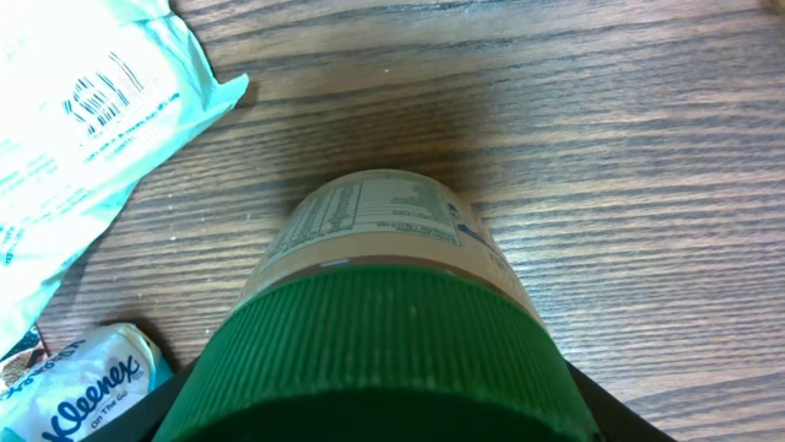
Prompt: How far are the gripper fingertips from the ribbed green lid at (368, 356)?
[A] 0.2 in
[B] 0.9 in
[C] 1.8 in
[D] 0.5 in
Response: [C]

